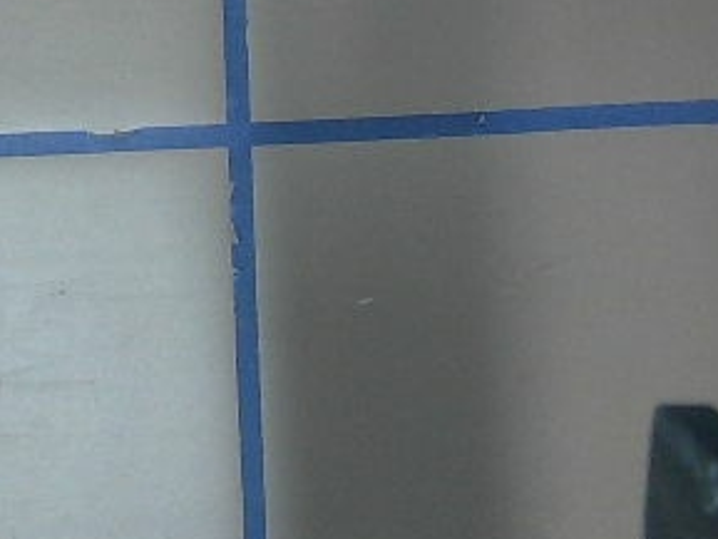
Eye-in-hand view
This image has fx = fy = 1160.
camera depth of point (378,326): 501 millimeters.
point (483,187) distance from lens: 492 millimeters.
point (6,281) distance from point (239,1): 153 millimeters.
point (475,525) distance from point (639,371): 96 millimeters.
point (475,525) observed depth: 525 millimeters.
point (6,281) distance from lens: 479 millimeters.
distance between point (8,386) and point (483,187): 217 millimeters.
